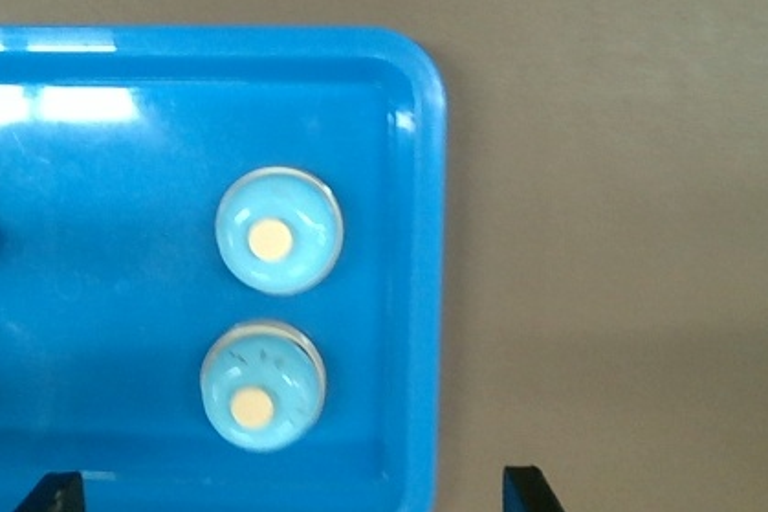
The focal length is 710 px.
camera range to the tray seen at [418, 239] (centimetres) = 33.9
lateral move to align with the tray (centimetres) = right: 4.9
